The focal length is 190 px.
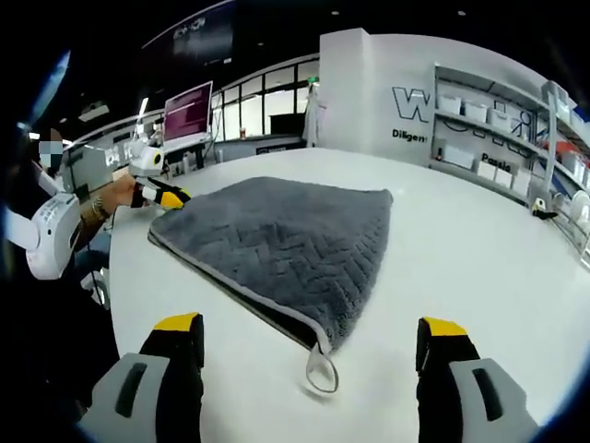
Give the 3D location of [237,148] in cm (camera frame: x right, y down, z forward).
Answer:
(-93.1, -111.8, 238.2)

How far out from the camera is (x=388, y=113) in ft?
7.07

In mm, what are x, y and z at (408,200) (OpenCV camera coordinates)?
(241, -68, 406)

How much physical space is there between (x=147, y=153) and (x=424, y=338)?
0.49 meters

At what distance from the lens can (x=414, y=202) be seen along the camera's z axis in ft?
1.31

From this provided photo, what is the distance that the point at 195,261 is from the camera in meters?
0.20

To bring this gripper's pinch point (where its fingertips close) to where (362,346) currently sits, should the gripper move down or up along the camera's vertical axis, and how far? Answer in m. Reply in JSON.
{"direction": "down", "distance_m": 0.035}

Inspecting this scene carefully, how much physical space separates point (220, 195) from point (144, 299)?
0.27 metres

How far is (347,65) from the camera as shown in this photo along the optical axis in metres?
2.00

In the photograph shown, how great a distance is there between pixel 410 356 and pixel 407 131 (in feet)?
9.17

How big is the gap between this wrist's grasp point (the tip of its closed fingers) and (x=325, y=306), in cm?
2.2

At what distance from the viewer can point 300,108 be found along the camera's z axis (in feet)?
11.39

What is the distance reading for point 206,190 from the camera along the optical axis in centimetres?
46.4

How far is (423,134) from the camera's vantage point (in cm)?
200.3

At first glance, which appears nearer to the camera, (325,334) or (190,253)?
(325,334)

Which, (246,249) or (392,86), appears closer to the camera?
(246,249)

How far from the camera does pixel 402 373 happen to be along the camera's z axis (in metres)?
0.10

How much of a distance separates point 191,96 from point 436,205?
3.224 ft

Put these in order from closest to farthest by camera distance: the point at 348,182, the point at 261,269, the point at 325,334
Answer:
the point at 325,334 → the point at 261,269 → the point at 348,182

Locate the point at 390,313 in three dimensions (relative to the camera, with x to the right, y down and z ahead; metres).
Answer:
(0.077, 0.076, 0.154)

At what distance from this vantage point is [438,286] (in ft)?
0.58

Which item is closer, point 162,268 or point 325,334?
point 325,334

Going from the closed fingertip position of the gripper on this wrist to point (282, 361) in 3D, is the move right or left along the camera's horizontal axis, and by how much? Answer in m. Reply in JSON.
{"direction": "left", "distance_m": 0.028}

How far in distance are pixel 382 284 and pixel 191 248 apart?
0.759 feet

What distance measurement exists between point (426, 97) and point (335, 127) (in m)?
1.43

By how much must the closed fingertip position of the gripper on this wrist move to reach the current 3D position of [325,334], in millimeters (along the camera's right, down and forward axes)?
(4, 21, 0)

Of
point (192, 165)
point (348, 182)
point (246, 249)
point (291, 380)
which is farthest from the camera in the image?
point (192, 165)
